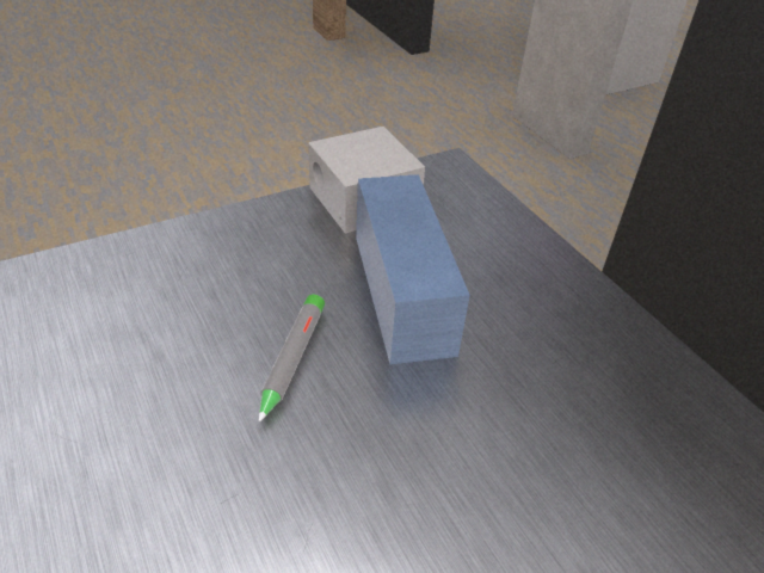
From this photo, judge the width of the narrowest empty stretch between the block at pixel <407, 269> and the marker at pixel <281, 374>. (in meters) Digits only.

0.03

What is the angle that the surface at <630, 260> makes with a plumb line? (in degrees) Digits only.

0

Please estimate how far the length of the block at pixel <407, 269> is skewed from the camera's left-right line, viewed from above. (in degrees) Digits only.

79

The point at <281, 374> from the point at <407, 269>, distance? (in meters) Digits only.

0.10

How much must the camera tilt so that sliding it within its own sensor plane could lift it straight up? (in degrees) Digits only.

42

